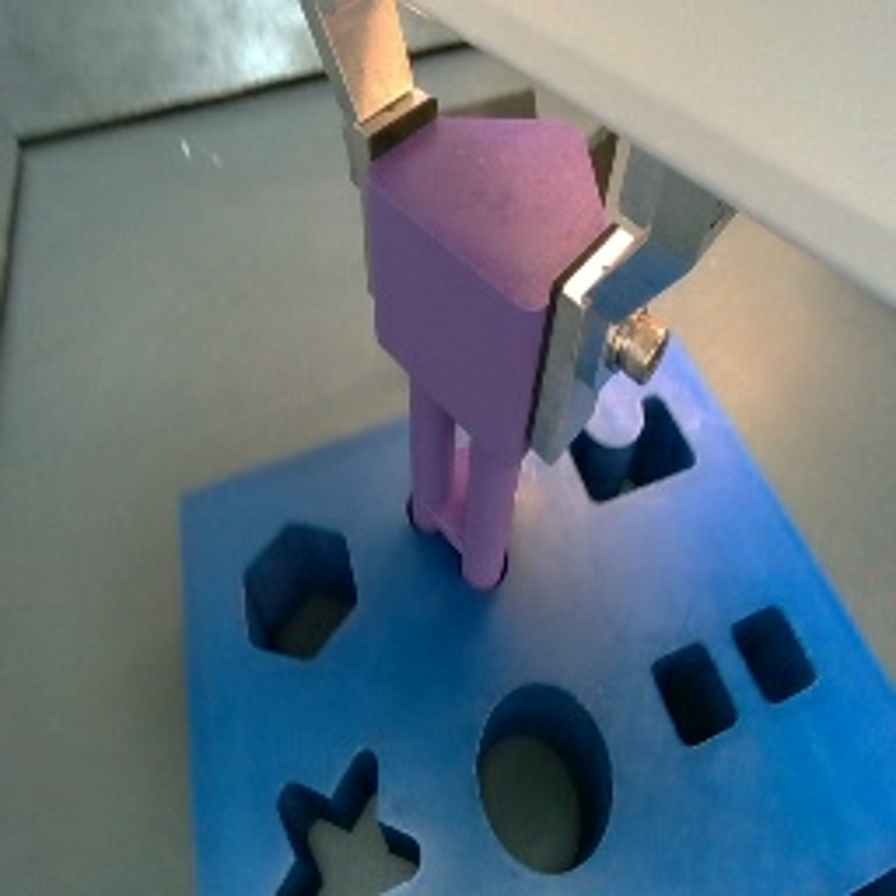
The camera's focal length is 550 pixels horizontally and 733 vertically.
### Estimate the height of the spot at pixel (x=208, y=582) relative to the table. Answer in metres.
0.050

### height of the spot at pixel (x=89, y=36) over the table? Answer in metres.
0.042

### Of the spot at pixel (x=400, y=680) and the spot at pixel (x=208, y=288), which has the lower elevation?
spot at pixel (x=208, y=288)

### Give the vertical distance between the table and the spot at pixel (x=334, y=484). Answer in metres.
0.050

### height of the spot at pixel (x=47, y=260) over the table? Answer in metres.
0.000

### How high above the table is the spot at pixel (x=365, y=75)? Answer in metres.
0.171

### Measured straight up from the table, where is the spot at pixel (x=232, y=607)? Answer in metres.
0.050

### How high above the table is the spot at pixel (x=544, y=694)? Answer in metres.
0.043

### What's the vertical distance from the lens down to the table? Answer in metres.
0.235

